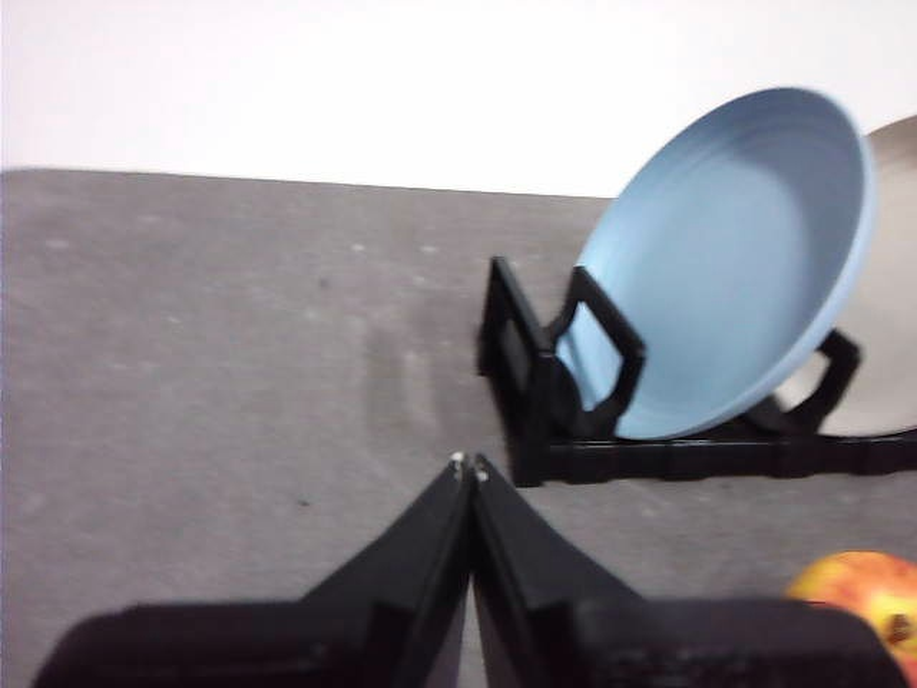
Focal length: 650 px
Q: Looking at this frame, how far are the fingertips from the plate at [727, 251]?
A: roughly 0.28m
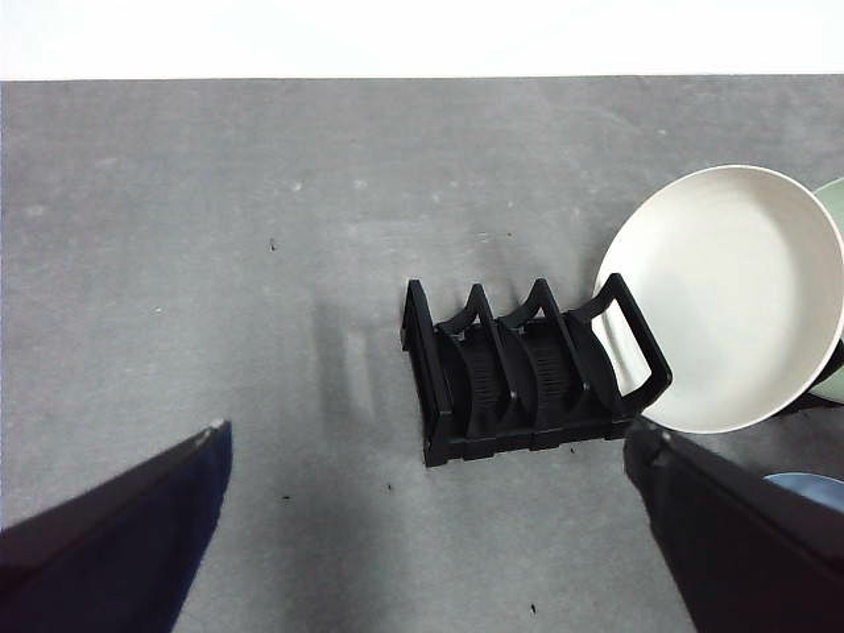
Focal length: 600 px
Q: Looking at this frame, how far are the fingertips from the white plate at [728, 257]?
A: roughly 0.41m
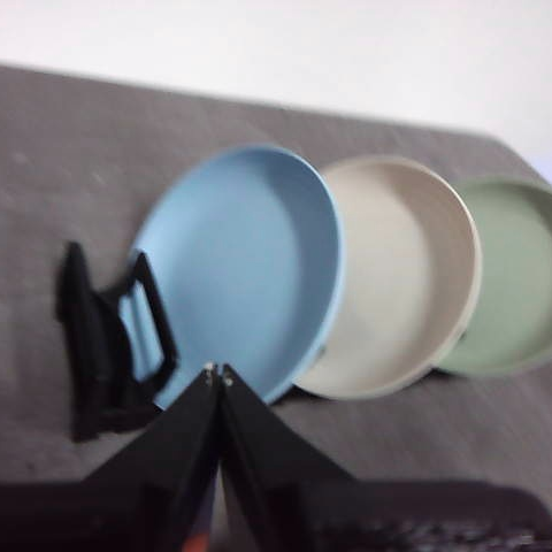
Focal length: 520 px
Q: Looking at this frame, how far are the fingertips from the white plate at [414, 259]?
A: roughly 0.32m
